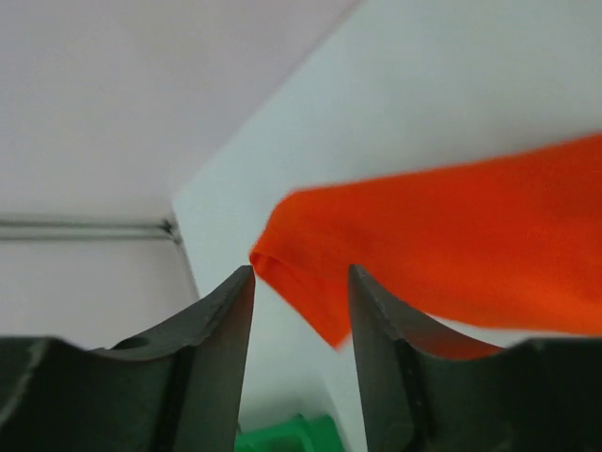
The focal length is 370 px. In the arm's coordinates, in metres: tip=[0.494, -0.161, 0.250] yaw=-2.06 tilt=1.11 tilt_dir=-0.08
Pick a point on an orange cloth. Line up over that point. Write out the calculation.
Orange cloth: at (492, 242)
Spot straight below the gripper: (448, 265)
Error right in the image ≈ 0.032 m
Error up in the image ≈ 0.018 m
Image right, in the arm's axes = (cos(yaw), sin(yaw)) = (cos(-2.06), sin(-2.06)) = (-0.470, -0.883)
Image up, in the arm's axes = (-sin(yaw), cos(yaw)) = (0.883, -0.470)
Move = error right × image right + error up × image up = 0.032 × (-0.470, -0.883) + 0.018 × (0.883, -0.470) = (0.001, -0.037) m
New position = tip + move = (0.494, -0.161) + (0.001, -0.037) = (0.495, -0.198) m
Distance to move = √(0.001² + (-0.037)²) = 0.037 m
Lined up before moving (within 0.02 m)? 0.037 ≥ 0.02, so no
